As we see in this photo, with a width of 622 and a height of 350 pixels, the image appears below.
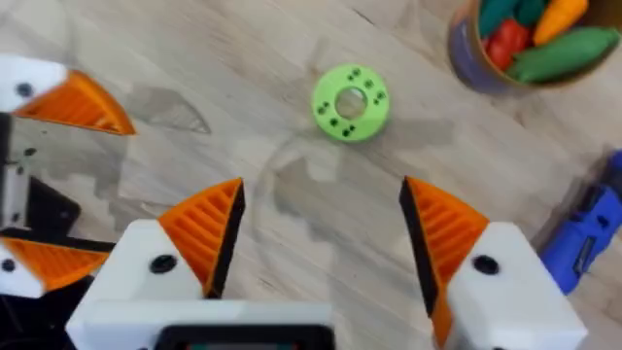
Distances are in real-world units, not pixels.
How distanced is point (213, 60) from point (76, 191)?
0.769 ft

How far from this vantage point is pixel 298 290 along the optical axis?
45.2cm

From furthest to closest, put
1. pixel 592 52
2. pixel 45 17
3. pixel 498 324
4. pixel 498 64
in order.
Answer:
pixel 45 17 → pixel 498 64 → pixel 592 52 → pixel 498 324

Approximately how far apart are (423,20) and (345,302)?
0.358 metres

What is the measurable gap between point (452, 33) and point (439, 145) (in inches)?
5.01

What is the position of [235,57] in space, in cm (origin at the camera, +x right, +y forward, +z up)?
(-9.4, 42.1, 13.3)

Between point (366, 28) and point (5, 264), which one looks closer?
point (5, 264)

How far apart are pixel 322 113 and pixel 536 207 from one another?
0.954 ft

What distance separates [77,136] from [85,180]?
54mm

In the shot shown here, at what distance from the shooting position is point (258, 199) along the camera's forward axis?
43.9 centimetres

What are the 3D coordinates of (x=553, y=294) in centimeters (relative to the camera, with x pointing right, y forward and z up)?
(7.5, 11.1, -3.9)

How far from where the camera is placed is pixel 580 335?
0.099 meters

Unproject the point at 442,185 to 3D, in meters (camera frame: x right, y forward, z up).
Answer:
(0.156, 0.437, -0.019)

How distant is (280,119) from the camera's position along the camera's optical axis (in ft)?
1.405

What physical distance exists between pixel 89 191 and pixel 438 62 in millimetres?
451

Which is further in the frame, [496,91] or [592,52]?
[496,91]

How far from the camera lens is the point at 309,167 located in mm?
435

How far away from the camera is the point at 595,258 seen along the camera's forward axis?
410mm

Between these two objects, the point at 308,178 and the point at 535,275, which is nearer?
the point at 535,275

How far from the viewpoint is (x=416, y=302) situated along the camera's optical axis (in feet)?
1.489

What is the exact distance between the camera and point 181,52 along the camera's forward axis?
42.0 cm

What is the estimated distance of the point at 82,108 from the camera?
255mm

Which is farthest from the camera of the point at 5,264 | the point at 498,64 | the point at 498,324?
the point at 498,64
